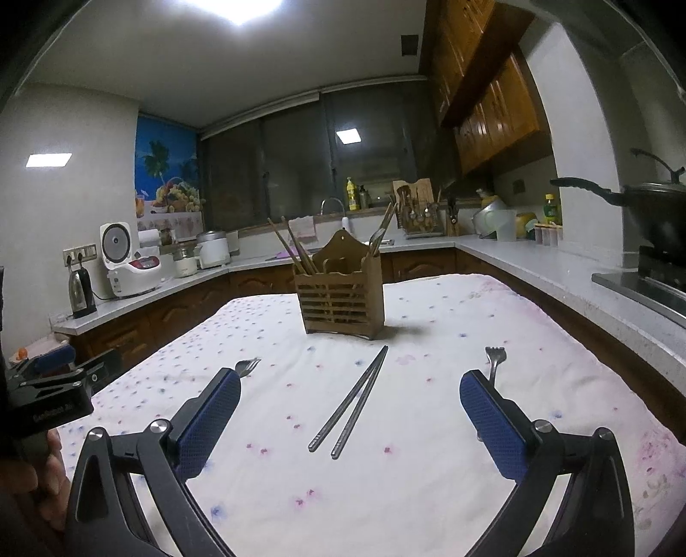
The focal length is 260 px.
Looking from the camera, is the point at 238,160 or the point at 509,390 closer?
the point at 509,390

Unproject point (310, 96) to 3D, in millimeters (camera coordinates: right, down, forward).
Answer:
(-340, -1754, 1849)

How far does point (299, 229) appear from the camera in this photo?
2.02 m

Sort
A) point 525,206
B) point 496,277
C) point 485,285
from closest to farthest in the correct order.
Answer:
point 485,285 < point 496,277 < point 525,206

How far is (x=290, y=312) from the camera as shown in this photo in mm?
632

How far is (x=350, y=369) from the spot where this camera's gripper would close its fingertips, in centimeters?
23.3

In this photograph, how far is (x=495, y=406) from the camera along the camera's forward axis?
7.5 cm

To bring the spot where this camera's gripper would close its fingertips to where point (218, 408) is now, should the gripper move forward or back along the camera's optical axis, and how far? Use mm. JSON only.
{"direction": "back", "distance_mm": 47}

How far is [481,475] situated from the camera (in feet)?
0.49

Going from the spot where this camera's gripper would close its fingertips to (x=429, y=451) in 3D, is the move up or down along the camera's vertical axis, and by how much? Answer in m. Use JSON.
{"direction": "down", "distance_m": 0.100}

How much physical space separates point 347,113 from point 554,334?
228.7cm

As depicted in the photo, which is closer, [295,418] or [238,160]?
[295,418]

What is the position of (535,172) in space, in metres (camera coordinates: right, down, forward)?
(1.080, -0.700, 1.123)

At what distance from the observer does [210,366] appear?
0.39 meters

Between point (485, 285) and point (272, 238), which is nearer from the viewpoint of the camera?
point (485, 285)

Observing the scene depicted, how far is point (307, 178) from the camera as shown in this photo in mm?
2101

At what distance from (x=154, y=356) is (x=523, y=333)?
0.70 meters

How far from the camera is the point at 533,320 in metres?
0.39

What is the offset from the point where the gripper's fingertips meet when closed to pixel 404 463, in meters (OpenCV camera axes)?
(0.045, 0.105, 0.054)

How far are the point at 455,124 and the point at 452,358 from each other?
1.99 meters

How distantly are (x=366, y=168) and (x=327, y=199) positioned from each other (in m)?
0.42

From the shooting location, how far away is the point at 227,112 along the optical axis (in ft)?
6.16

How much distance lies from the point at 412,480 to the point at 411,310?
15.94 inches

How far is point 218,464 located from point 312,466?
92mm

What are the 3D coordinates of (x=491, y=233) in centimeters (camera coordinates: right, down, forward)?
(79.8, -33.6, 129.3)

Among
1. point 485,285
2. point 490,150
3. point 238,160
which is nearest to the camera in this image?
point 485,285

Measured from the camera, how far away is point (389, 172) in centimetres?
196.0
